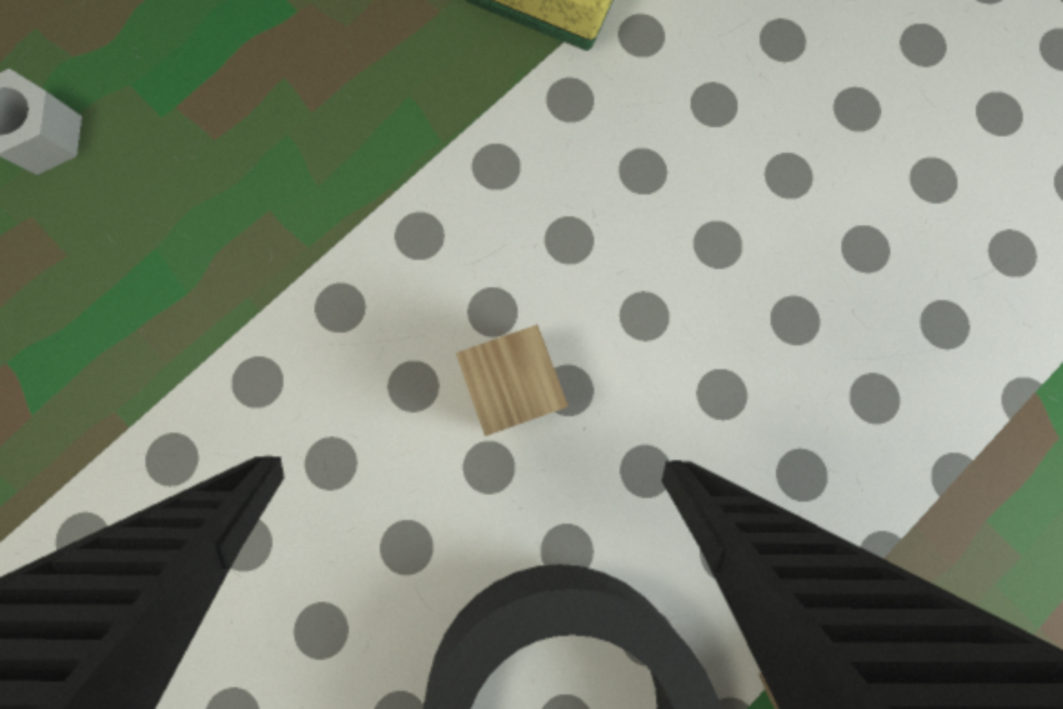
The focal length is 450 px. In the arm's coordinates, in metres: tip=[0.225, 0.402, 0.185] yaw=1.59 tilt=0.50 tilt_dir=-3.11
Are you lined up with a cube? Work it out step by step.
Cube: at (511, 380)
Spot straight below the gripper: (476, 429)
Gap right in the picture ≈ 0.011 m
Gap up in the picture ≈ 0.020 m
Picture right, in the arm's axes = (cos(yaw), sin(yaw)) = (cos(1.59), sin(1.59)) = (-0.019, 1.000)
Picture up, in the arm's axes = (-sin(yaw), cos(yaw)) = (-1.000, -0.019)
Move = gap right · picture right + gap up · picture up = 0.011 · (-0.019, 1.000) + 0.020 · (-1.000, -0.019) = (-0.020, 0.011) m
Goal = tip + move = (0.225, 0.402) + (-0.020, 0.011) = (0.205, 0.413) m
Distance to move = √((-0.020)² + 0.011²) = 0.023 m
Lined up (within 0.02 m)? 0.023 ≥ 0.02, so no
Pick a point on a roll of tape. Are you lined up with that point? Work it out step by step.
Roll of tape: at (571, 609)
Spot straight below the gripper: (476, 429)
Gap right in the picture ≈ 0.034 m
Gap up in the picture ≈ -0.061 m
Picture right, in the arm's axes = (cos(yaw), sin(yaw)) = (cos(1.59), sin(1.59)) = (-0.019, 1.000)
Picture up, in the arm's axes = (-sin(yaw), cos(yaw)) = (-1.000, -0.019)
Move = gap right · picture right + gap up · picture up = 0.034 · (-0.019, 1.000) + (-0.061) · (-1.000, -0.019) = (0.060, 0.035) m
Goal = tip + move = (0.225, 0.402) + (0.060, 0.035) = (0.285, 0.437) m
Distance to move = √(0.060² + 0.035²) = 0.069 m
Lined up (within 0.02 m)? 0.069 ≥ 0.02, so no
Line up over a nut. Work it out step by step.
Nut: at (8, 113)
Spot straight below the gripper: (476, 429)
Gap right in the picture ≈ -0.203 m
Gap up in the picture ≈ 0.132 m
Picture right, in the arm's axes = (cos(yaw), sin(yaw)) = (cos(1.59), sin(1.59)) = (-0.019, 1.000)
Picture up, in the arm's axes = (-sin(yaw), cos(yaw)) = (-1.000, -0.019)
Move = gap right · picture right + gap up · picture up = -0.203 · (-0.019, 1.000) + 0.132 · (-1.000, -0.019) = (-0.128, -0.206) m
Goal = tip + move = (0.225, 0.402) + (-0.128, -0.206) = (0.097, 0.196) m
Distance to move = √((-0.128)² + (-0.206)²) = 0.243 m
Lined up before moving (within 0.02 m)? 0.243 ≥ 0.02, so no
